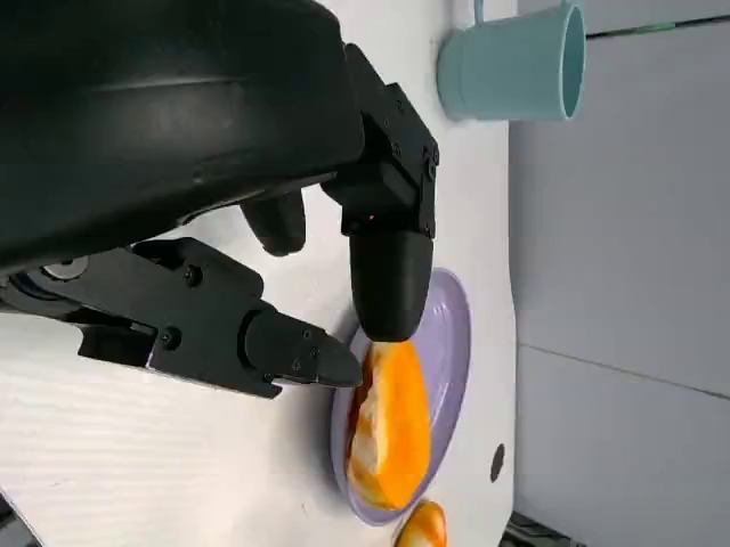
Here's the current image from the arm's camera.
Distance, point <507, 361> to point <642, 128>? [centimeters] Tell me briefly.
The distance separating point <507, 361> and point <642, 128> is roughly 32.3 centimetres.
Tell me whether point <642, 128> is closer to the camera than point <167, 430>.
no
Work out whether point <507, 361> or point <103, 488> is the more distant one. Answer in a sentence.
Between point <507, 361> and point <103, 488>, the one lying at greater depth is point <507, 361>.
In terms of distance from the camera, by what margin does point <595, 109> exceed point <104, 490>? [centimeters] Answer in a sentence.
The depth offset of point <595, 109> relative to point <104, 490> is 28.6 centimetres.
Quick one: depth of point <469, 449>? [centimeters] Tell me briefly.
The depth of point <469, 449> is 53.1 centimetres.
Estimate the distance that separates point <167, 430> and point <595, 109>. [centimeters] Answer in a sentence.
Measured point to point, point <167, 430> and point <595, 109> are 48.5 centimetres apart.
